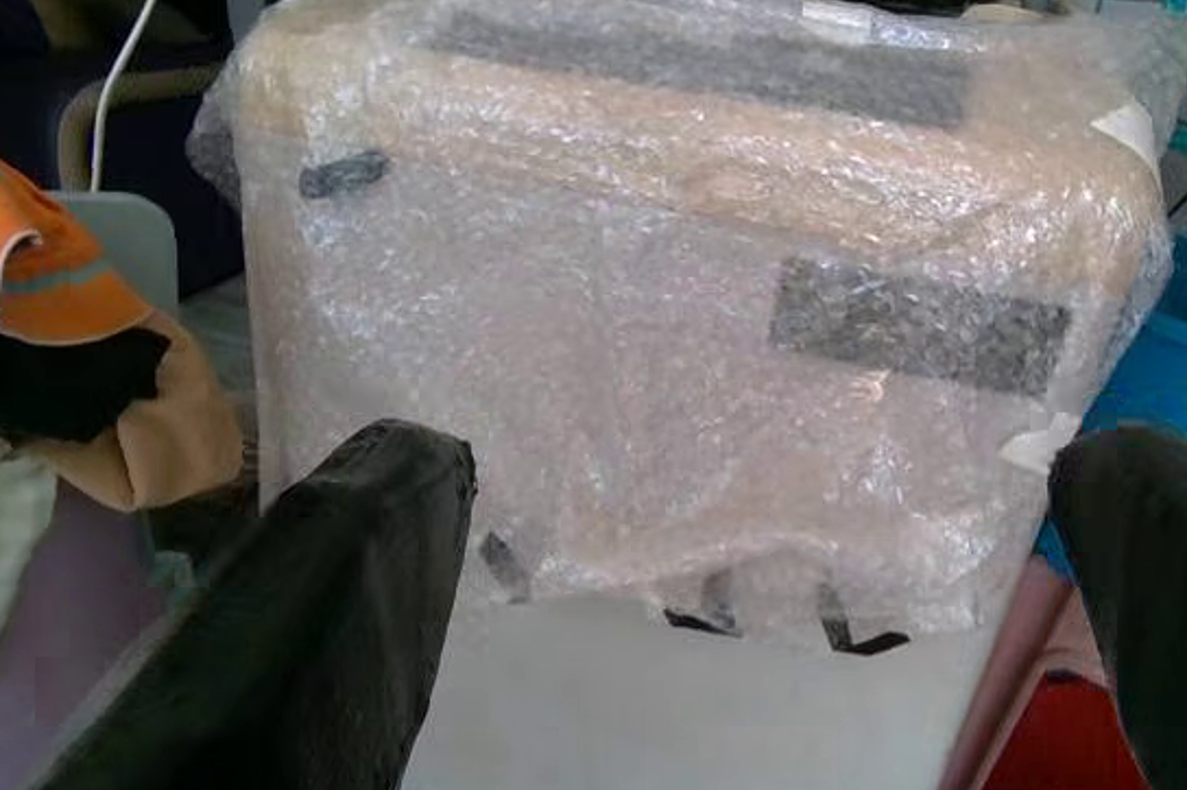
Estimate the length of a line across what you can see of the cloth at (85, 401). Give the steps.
Actual span ≈ 5.3 cm
Opposite edges: (85, 343), (85, 441)
Apparent span = 441 - 343 = 98 px
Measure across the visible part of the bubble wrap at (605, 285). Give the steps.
Actual span ≈ 45.8 cm
Opposite edges: (247, 247), (1127, 341)
Apparent span = √((1127 - 247)² + (341 - 247)²) = 885 px
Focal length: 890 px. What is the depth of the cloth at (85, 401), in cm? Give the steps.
Depth = focal length · actual span / apparent span = 890 · 5.3 / 98 = 48.1 cm
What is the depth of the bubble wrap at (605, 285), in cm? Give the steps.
Depth = focal length · actual span / apparent span = 890 · 45.8 / 885 = 46.1 cm
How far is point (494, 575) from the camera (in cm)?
52.8
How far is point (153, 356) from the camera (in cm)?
47.1
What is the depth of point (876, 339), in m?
0.434
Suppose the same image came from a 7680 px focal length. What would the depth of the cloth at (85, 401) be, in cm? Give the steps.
Depth = focal length · actual span / apparent span = 7680 · 5.3 / 98 = 415.3 cm
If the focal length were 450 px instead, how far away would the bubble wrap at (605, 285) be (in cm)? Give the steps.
Depth = focal length · actual span / apparent span = 450 · 45.8 / 885 = 23.3 cm
